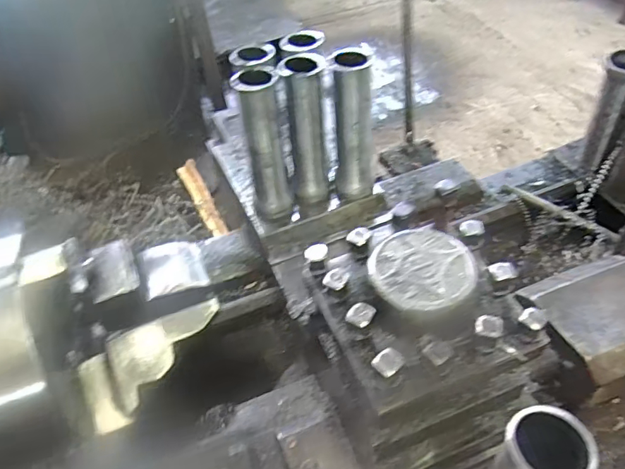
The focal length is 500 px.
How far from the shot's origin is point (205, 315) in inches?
18.84

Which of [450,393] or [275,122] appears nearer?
[450,393]

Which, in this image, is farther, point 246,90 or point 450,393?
point 246,90

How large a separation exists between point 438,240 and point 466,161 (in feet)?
5.871

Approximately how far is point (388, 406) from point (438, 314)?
0.078 meters

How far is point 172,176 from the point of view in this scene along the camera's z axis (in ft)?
6.656

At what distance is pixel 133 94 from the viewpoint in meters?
2.251

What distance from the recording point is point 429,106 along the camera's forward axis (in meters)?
2.400

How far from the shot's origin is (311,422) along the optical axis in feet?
1.751

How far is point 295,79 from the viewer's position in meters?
0.575

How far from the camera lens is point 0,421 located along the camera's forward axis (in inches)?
15.35

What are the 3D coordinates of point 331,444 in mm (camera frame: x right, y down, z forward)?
(20, 219, 521)

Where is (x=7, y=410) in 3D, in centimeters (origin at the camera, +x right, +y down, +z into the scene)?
(-24.1, 13.9, 39.0)

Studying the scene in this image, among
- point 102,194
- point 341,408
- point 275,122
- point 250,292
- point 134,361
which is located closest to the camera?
point 134,361

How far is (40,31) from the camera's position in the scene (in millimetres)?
2142

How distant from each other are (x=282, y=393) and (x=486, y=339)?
29.7cm

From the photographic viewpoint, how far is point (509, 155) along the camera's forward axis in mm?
2119

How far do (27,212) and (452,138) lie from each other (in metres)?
1.706

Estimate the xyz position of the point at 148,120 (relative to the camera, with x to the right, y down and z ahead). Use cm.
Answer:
(-74.6, -51.7, 225.0)

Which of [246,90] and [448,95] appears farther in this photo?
[448,95]

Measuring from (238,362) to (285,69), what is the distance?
39.9 centimetres

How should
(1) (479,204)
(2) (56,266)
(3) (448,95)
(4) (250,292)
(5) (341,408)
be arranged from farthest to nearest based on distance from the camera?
(3) (448,95) → (1) (479,204) → (4) (250,292) → (5) (341,408) → (2) (56,266)
